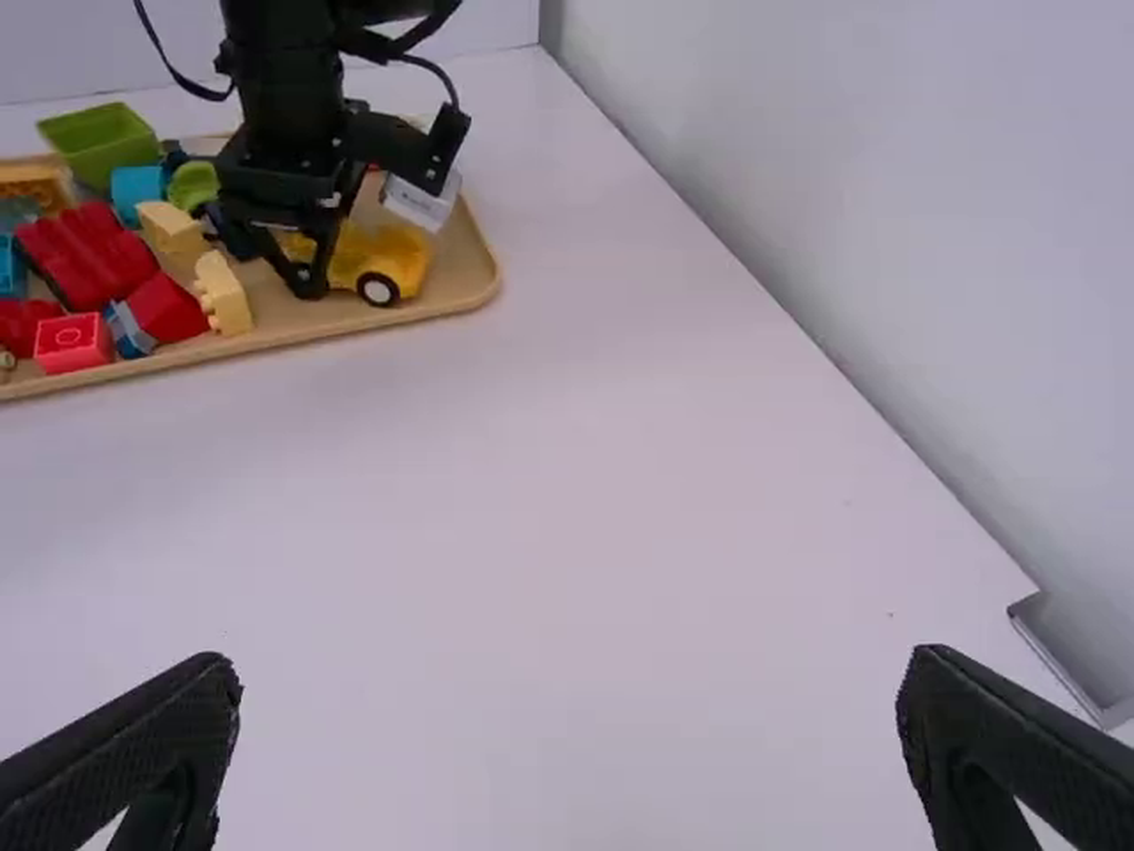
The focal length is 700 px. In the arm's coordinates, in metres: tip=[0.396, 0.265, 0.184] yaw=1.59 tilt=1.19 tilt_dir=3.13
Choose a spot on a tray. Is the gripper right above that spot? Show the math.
Tray: at (465, 289)
Going straight down, the gripper lands: below the image
Gap right in the image ≈ -0.061 m
Gap up in the image ≈ 0.362 m
Image right, in the arm's axes = (cos(yaw), sin(yaw)) = (cos(1.59), sin(1.59)) = (-0.019, 1.000)
Image up, in the arm's axes = (-sin(yaw), cos(yaw)) = (-1.000, -0.019)
Move = gap right × image right + gap up × image up = -0.061 × (-0.019, 1.000) + 0.362 × (-1.000, -0.019) = (-0.361, -0.068) m
New position = tip + move = (0.396, 0.265) + (-0.361, -0.068) = (0.035, 0.197) m
Length of the move = √((-0.361)² + (-0.068)²) = 0.367 m
Lined up (within 0.02 m)? 0.367 ≥ 0.02, so no
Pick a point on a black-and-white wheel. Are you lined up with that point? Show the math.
Black-and-white wheel: at (376, 289)
Going straight down, the gripper lands: below the image
Gap right in the image ≈ -0.116 m
Gap up in the image ≈ 0.336 m
Image right, in the arm's axes = (cos(yaw), sin(yaw)) = (cos(1.59), sin(1.59)) = (-0.019, 1.000)
Image up, in the arm's axes = (-sin(yaw), cos(yaw)) = (-1.000, -0.019)
Move = gap right × image right + gap up × image up = -0.116 × (-0.019, 1.000) + 0.336 × (-1.000, -0.019) = (-0.334, -0.122) m
New position = tip + move = (0.396, 0.265) + (-0.334, -0.122) = (0.062, 0.143) m
Length of the move = √((-0.334)² + (-0.122)²) = 0.356 m
Lined up (within 0.02 m)? 0.356 ≥ 0.02, so no
